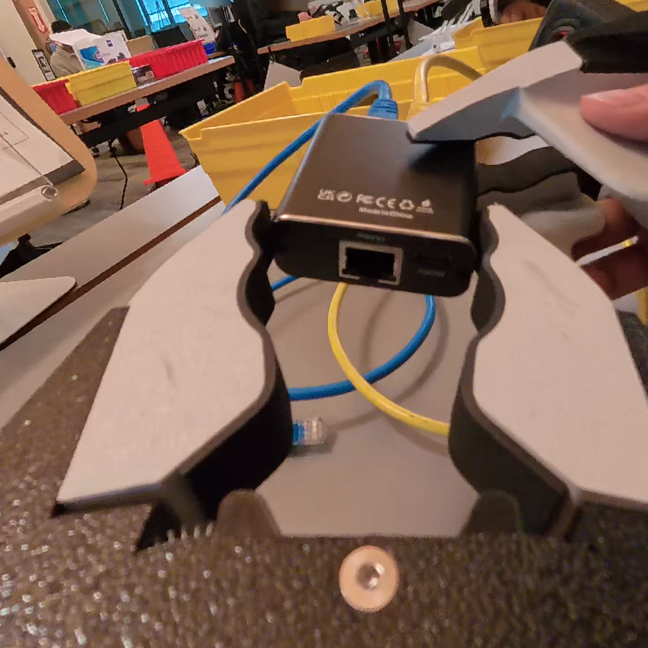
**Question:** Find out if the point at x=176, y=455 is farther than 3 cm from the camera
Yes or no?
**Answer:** Yes.

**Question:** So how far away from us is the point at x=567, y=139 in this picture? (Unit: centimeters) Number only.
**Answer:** 12.0

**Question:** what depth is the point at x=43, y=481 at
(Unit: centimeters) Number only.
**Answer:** 7.0

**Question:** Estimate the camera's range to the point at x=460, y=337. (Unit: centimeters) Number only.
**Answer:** 28.2

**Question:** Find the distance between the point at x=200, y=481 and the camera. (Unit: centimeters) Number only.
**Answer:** 6.9

